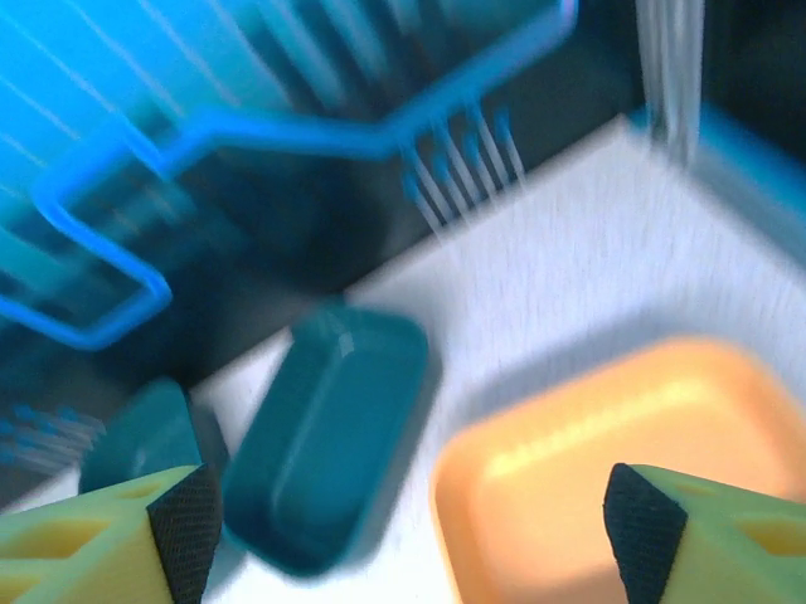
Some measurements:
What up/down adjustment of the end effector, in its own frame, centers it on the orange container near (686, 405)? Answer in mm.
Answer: down by 163
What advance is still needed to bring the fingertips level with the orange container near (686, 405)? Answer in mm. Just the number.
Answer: 238
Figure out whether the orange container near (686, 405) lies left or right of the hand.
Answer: right
